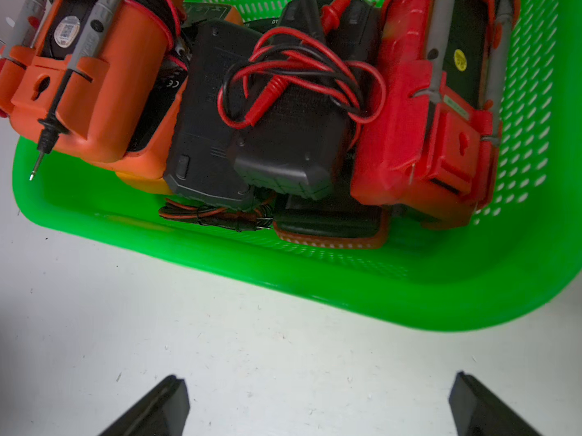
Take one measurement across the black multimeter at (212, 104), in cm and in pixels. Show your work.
Real size ≈ 12.0 cm
Opposite edges: (209, 205), (215, 19)
Size in the image = √((215 − 209)² + (205 − 19)²) = 186 px
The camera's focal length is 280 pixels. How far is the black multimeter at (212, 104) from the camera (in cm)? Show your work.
Depth = focal length × real size / size in the image = 280 × 12.0 / 186 = 18.1 cm
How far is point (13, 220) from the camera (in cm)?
36.1
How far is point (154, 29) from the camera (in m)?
0.181
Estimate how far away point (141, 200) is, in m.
0.263
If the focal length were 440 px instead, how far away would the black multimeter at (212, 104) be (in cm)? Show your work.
Depth = focal length × real size / size in the image = 440 × 12.0 / 186 = 28.4 cm
